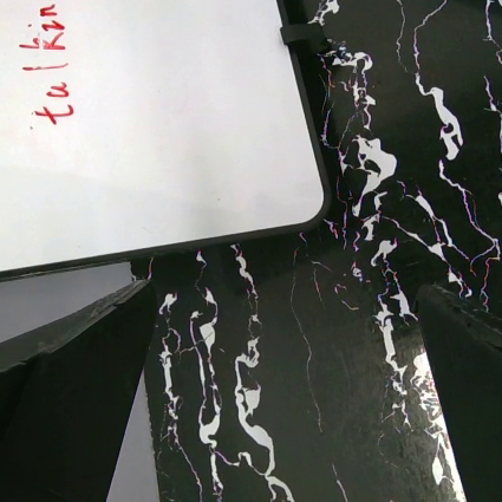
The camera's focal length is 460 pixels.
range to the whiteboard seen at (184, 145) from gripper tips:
18.1 cm.
